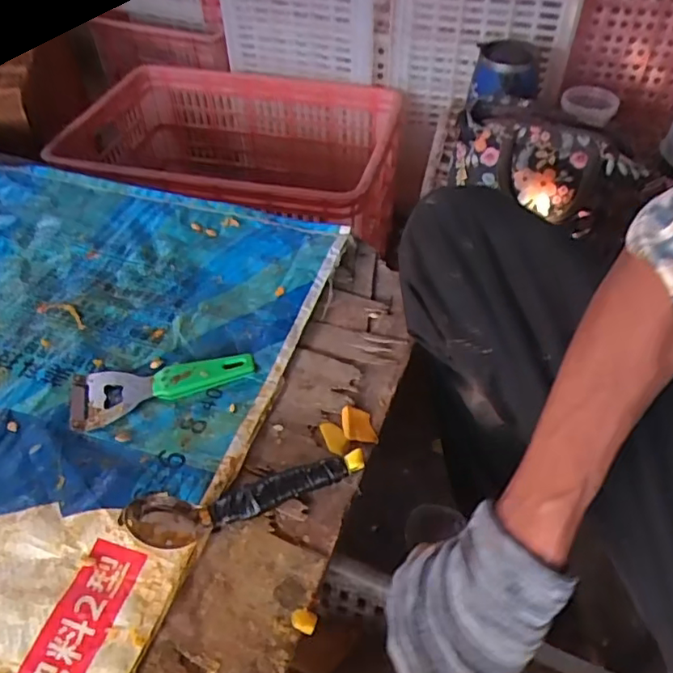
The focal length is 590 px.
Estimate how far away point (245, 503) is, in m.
0.39
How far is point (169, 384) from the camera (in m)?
0.49
